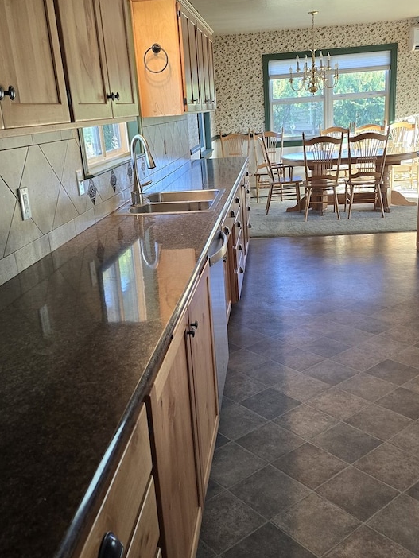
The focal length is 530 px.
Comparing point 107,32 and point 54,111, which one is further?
point 107,32

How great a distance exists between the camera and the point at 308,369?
2.76 m

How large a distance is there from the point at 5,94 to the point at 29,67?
194 mm

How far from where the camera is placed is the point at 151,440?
105 centimetres

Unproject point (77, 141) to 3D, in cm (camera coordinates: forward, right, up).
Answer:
(229, -56, 59)

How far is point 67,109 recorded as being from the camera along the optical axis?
1.50 metres

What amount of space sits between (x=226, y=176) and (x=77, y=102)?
2.47 m

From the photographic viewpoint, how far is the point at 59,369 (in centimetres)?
105

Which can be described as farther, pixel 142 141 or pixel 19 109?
pixel 142 141

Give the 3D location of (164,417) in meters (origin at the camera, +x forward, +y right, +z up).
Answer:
(1.17, -0.10, -0.31)

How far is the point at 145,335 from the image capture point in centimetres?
119

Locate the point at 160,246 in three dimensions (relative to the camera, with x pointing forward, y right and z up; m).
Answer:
(2.01, -0.19, 0.12)

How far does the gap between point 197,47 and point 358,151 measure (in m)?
3.23

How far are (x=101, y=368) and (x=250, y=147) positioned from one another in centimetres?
808

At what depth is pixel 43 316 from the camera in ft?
4.46

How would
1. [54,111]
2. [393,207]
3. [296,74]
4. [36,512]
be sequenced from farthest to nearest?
[296,74], [393,207], [54,111], [36,512]

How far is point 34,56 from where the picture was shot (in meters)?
1.30

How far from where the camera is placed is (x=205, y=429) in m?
1.83

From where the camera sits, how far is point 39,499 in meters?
0.67

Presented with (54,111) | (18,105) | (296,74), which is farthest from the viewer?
(296,74)

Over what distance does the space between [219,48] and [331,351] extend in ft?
23.0

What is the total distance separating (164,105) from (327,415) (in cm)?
211

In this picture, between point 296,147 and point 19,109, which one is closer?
point 19,109
